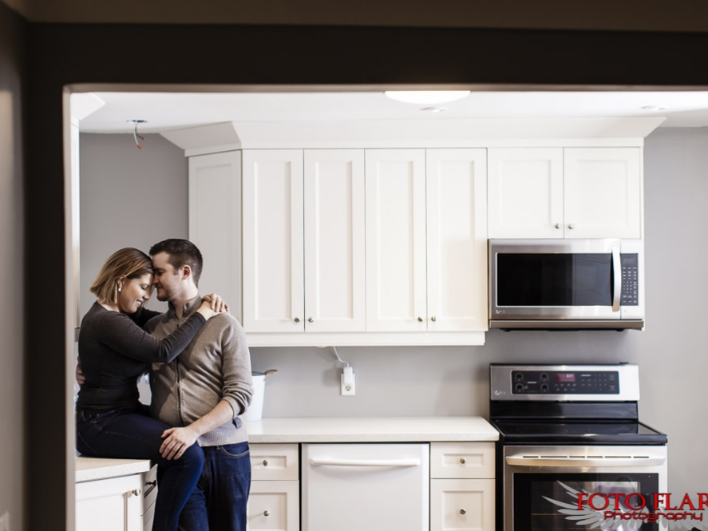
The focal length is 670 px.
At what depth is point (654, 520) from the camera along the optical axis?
2.98 meters

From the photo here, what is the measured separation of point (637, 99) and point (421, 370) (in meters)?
1.64

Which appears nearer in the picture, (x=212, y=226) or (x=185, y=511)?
(x=185, y=511)

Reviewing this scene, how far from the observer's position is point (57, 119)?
2.92 ft

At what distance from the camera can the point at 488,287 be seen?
125 inches

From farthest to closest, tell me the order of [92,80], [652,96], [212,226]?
[212,226] > [652,96] > [92,80]

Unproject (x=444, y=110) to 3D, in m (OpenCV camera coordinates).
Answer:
(0.40, -0.68, 2.95)

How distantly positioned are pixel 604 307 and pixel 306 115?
1.64 m

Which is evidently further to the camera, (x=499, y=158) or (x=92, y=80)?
(x=499, y=158)

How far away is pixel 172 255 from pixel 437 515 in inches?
66.1

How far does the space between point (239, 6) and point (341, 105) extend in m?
1.97

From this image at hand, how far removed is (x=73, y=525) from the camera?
913 millimetres

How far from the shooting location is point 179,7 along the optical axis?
2.94 ft

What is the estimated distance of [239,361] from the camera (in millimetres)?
2352

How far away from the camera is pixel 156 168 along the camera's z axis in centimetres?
353

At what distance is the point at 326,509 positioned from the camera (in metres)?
3.02

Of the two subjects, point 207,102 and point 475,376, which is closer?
point 207,102

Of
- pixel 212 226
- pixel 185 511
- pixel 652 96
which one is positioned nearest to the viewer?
pixel 185 511

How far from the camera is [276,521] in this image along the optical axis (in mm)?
3047

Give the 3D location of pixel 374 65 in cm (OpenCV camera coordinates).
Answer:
(3, -27, 91)

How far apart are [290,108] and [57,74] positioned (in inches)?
80.1

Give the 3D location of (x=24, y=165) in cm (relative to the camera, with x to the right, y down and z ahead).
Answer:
(-42, -13, 87)

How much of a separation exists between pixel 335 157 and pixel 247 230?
21.3 inches
